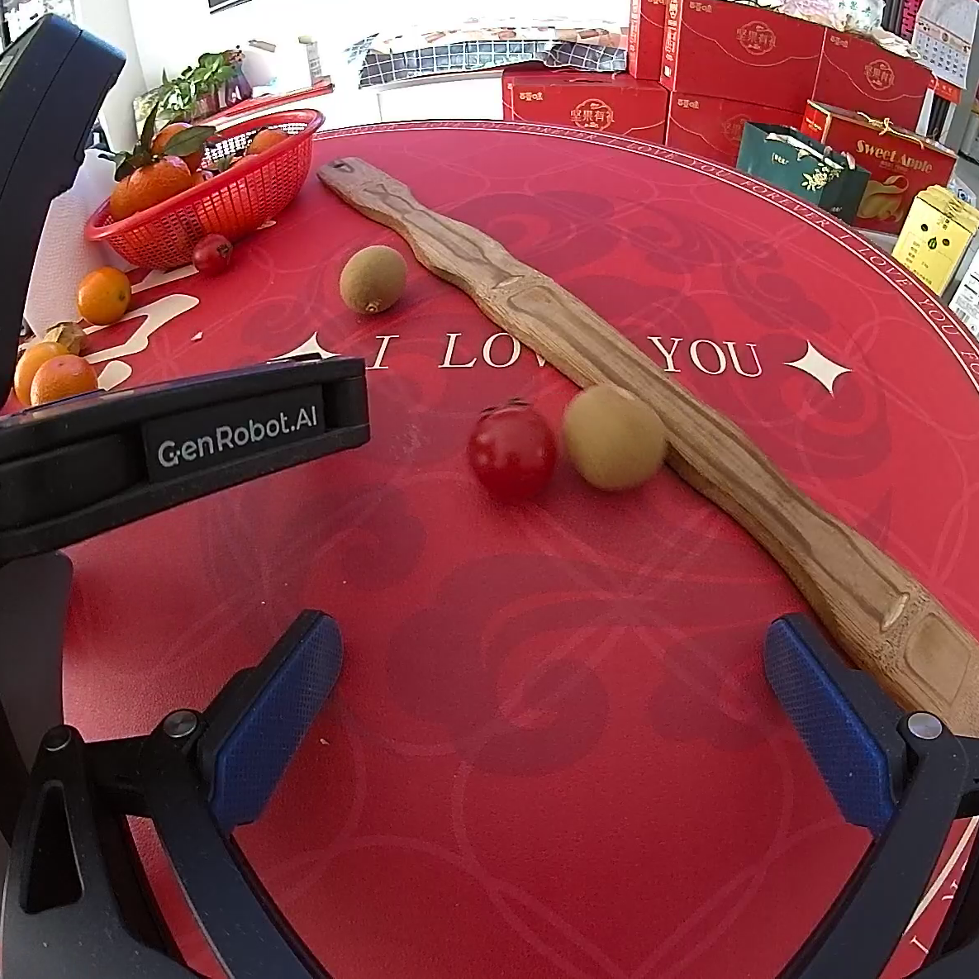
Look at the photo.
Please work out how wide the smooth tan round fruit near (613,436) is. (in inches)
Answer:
Approx. 1.0 inches.
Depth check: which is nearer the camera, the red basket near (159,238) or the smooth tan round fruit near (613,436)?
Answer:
The smooth tan round fruit.
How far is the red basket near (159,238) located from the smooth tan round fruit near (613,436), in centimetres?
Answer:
Approx. 26.6 centimetres.
